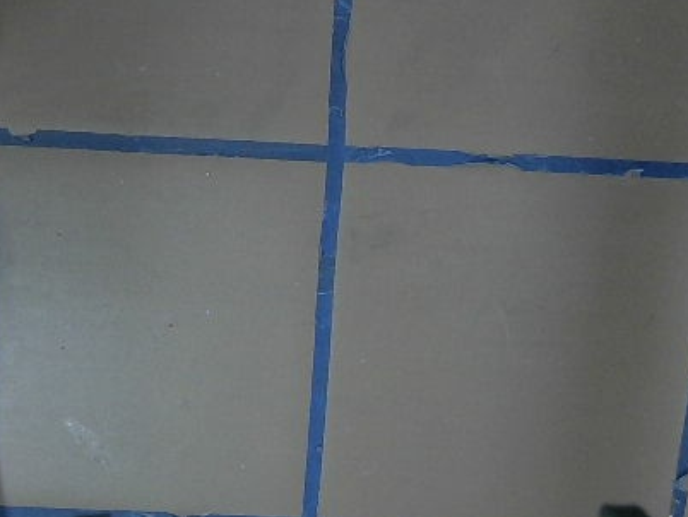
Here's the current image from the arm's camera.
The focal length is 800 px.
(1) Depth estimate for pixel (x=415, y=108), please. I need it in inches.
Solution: Somewhere near 18.2 in.
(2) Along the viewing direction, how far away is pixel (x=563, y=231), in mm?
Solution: Depth: 486 mm.
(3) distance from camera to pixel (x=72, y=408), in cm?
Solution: It's about 48.6 cm away.
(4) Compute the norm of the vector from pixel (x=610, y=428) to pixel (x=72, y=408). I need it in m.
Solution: ~0.336 m
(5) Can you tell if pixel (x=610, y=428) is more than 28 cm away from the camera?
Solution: yep
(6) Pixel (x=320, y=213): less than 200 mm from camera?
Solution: nope
